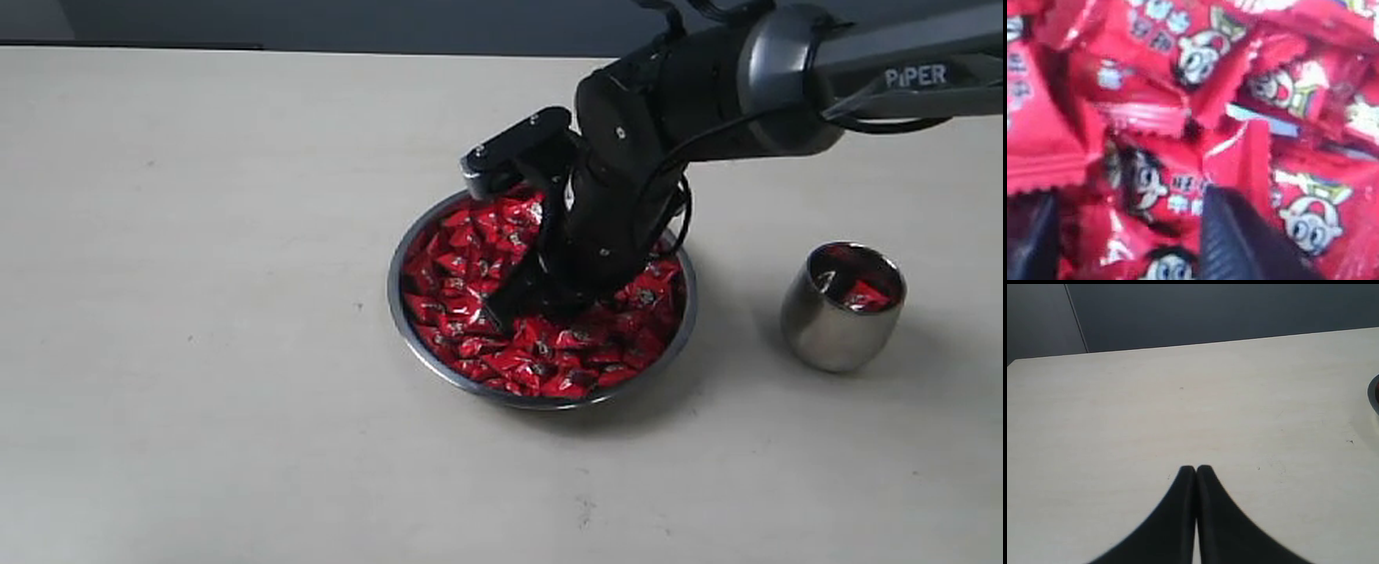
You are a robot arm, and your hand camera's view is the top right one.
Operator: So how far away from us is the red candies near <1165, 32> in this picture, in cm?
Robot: roughly 11.4 cm
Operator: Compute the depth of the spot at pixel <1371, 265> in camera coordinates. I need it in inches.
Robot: roughly 5.6 in
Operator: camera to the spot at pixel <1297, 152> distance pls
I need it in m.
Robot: roughly 0.141 m
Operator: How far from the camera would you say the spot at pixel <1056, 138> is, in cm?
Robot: roughly 11.2 cm
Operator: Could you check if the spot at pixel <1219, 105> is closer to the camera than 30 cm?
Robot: yes
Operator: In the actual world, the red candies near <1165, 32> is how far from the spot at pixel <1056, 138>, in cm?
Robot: roughly 2.6 cm
